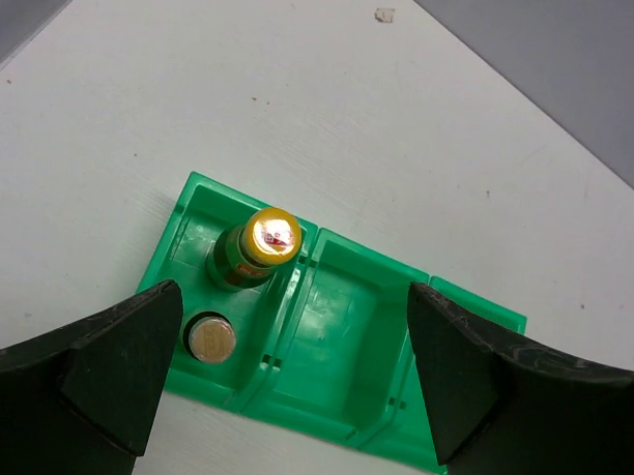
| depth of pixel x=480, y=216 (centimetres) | 52.3 |
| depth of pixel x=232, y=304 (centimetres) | 40.3 |
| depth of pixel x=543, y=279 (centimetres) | 53.9 |
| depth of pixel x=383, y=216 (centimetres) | 47.8 |
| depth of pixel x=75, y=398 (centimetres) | 8.1 |
